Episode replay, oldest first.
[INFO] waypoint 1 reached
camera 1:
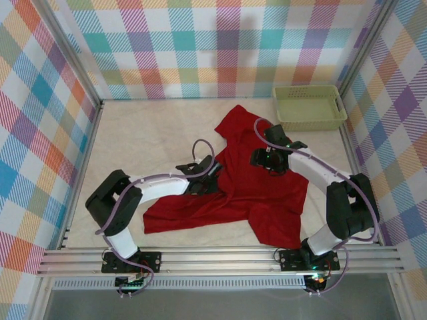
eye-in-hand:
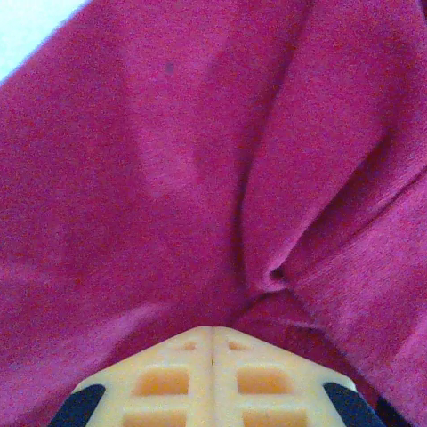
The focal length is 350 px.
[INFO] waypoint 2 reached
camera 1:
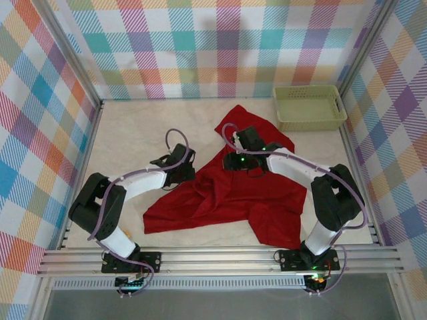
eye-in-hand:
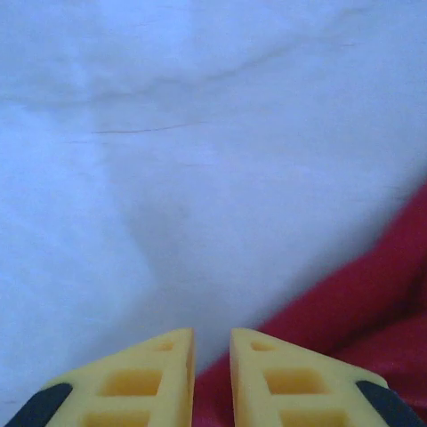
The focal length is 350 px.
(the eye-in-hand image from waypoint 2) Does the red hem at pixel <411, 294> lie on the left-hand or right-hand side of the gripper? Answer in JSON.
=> {"result": "right"}
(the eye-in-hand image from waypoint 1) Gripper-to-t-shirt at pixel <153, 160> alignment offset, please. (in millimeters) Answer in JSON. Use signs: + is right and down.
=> {"right_mm": -16, "down_mm": -44}
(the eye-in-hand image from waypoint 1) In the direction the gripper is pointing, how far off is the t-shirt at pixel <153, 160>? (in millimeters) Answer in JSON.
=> {"result_mm": 25}
